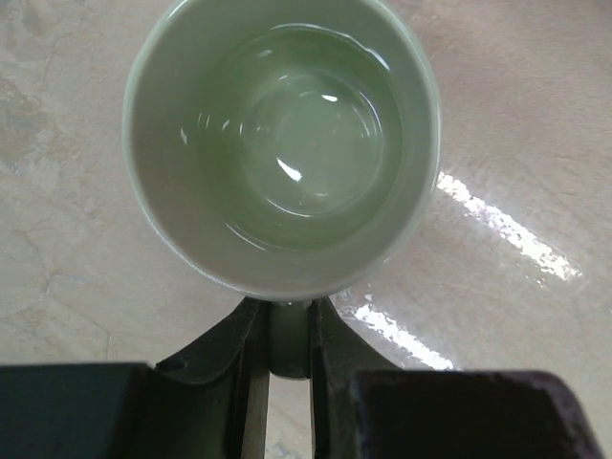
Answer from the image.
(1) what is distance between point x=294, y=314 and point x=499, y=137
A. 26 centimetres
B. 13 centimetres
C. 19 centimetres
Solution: B
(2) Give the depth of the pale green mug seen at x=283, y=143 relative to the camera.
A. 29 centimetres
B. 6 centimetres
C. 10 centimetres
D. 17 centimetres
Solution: D
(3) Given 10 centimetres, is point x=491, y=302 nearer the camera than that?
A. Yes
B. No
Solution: B
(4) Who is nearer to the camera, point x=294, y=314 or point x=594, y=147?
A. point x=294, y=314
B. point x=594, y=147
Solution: A
